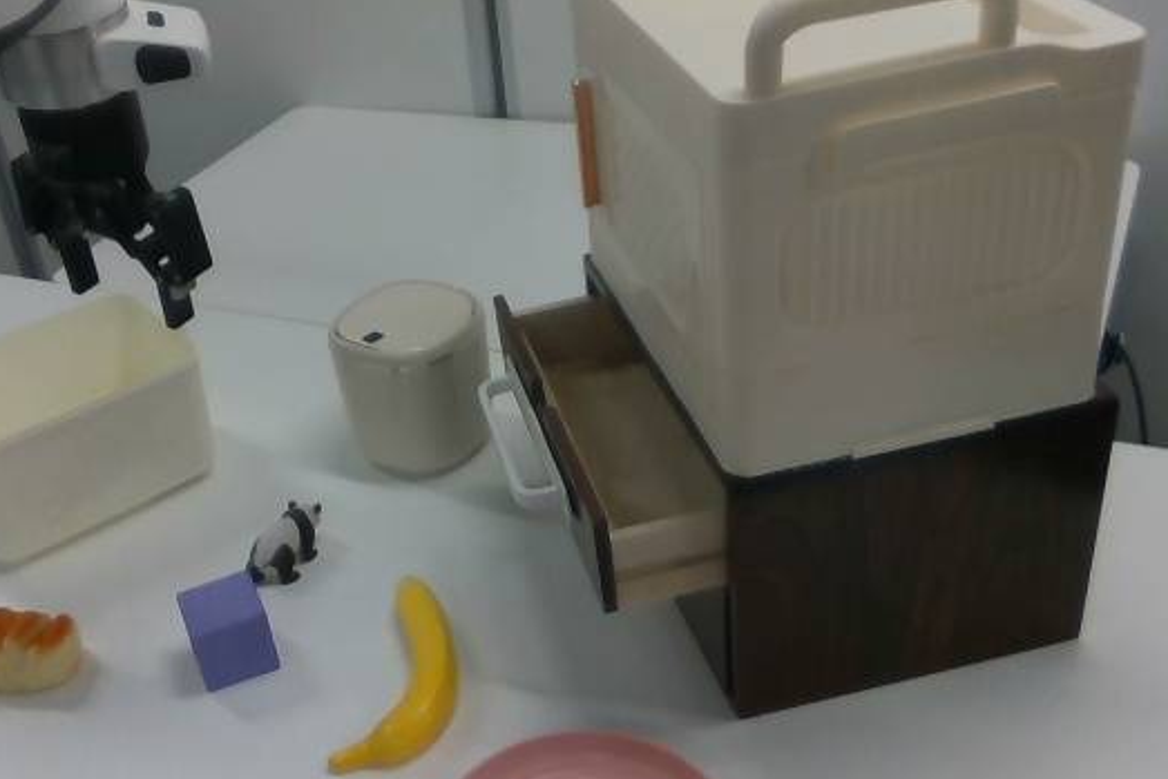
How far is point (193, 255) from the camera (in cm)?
89.9
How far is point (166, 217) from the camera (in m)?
0.862
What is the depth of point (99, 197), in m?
0.888
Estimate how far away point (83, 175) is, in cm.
85.3
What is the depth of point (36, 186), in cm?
92.3
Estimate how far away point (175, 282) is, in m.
0.902
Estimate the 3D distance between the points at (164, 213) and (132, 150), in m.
0.046
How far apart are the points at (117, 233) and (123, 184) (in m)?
0.037
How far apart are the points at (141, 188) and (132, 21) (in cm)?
10.9
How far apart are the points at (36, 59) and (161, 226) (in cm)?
12.7
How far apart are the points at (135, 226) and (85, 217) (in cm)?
4.2
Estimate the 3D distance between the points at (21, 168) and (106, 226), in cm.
8.2
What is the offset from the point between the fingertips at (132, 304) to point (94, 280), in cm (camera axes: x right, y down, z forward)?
-3.3, -2.0, 2.3
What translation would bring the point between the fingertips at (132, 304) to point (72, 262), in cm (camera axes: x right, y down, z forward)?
-4.2, -3.0, -0.1
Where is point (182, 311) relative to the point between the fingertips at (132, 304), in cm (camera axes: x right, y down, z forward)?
4.3, 0.8, -3.9
